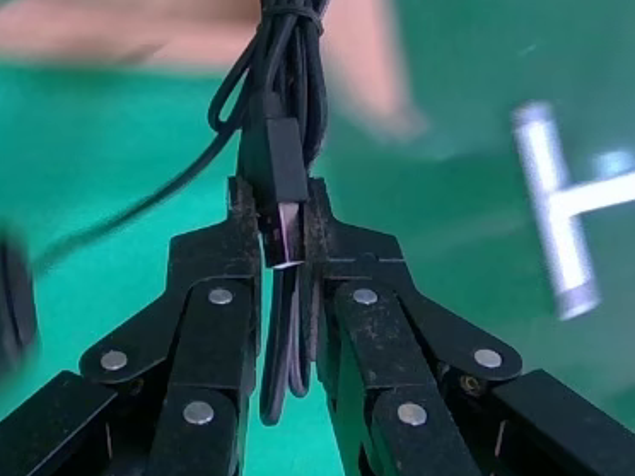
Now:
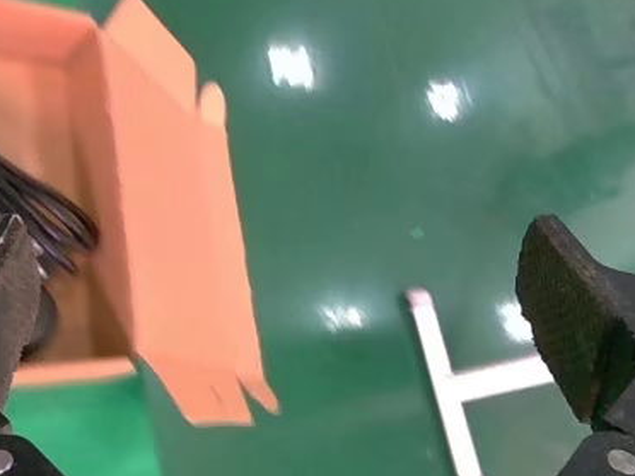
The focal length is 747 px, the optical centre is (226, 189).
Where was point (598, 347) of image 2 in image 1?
on the gripper
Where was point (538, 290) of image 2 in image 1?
on the gripper
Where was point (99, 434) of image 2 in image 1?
hidden
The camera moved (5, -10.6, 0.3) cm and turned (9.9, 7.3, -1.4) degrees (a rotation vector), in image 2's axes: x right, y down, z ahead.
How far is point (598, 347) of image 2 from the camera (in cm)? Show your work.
Match in image 1: it moves with the camera, so can't triangulate
Depth ≈ 11.4 cm
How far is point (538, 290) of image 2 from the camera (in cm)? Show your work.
Match in image 1: it moves with the camera, so can't triangulate
Depth ≈ 13.8 cm
